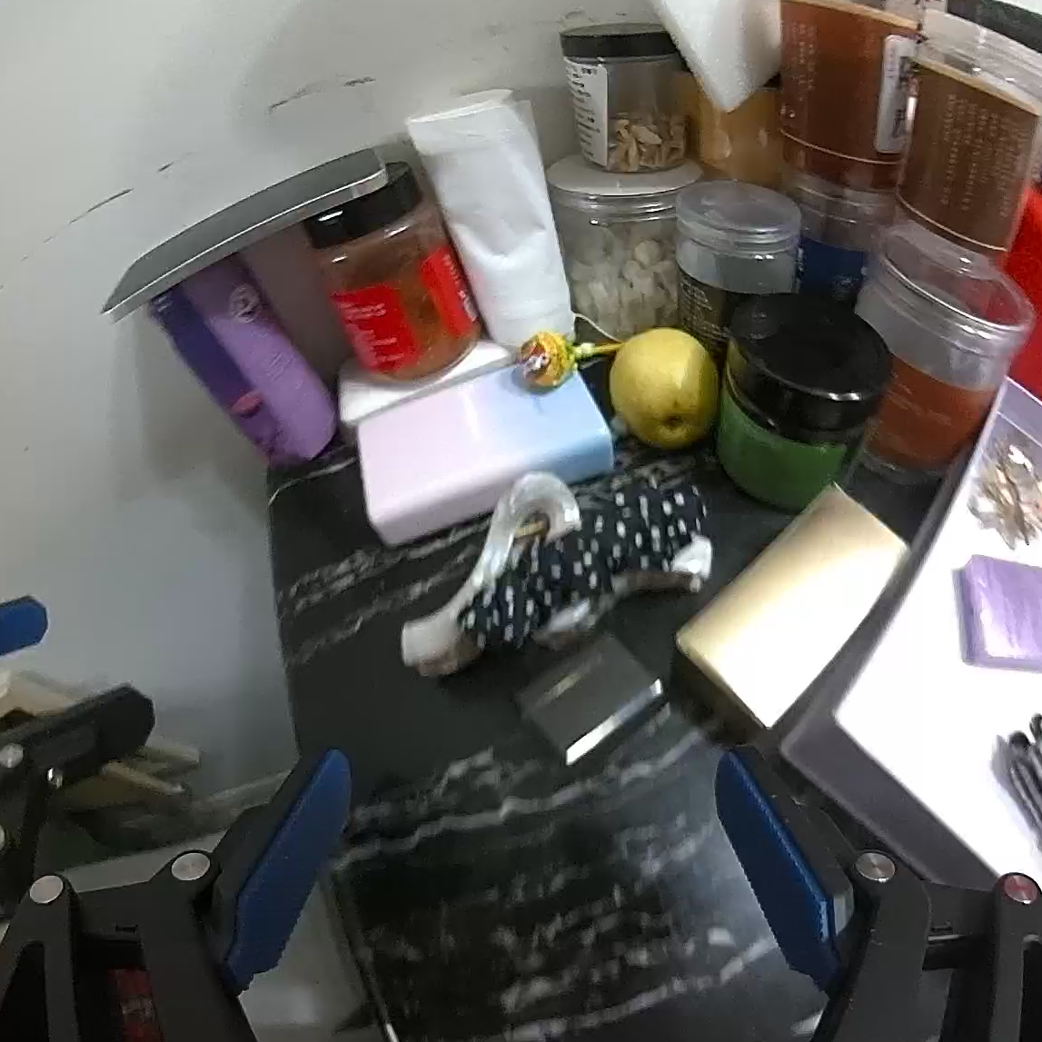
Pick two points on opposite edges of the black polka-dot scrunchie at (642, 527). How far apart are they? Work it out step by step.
Physical size ≈ 9.7 cm
Edges: (460, 622), (703, 501)
Size in the image = sqrt((703 - 460)^2 + (622 - 501)^2) = 271 px
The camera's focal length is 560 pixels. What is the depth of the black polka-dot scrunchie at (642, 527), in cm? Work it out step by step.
Distance = focal length * physical size / size in the image = 560 * 9.7 / 271 = 20.0 cm
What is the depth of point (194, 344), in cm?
22.0
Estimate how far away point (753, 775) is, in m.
0.096
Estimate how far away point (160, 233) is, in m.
0.200
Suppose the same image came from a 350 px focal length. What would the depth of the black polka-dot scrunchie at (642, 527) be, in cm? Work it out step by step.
Distance = focal length * physical size / size in the image = 350 * 9.7 / 271 = 12.5 cm
